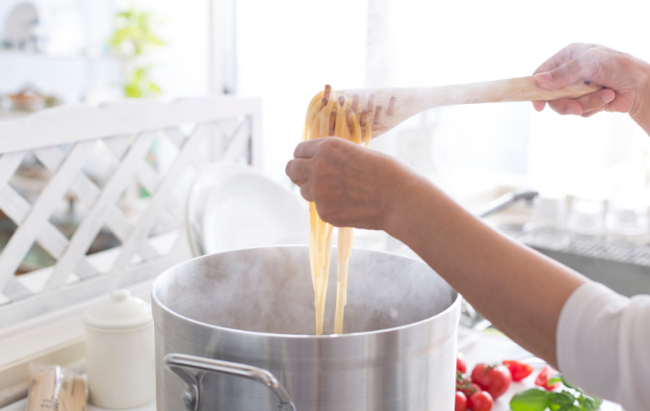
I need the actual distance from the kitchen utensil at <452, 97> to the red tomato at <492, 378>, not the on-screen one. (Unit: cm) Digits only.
41.4
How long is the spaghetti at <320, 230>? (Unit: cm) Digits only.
27.5
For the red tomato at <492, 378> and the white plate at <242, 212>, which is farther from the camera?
white plate
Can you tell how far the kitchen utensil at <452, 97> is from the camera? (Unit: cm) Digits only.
86.2
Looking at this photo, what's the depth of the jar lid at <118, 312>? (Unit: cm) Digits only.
97.9
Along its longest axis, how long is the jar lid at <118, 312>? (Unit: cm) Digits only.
8.5
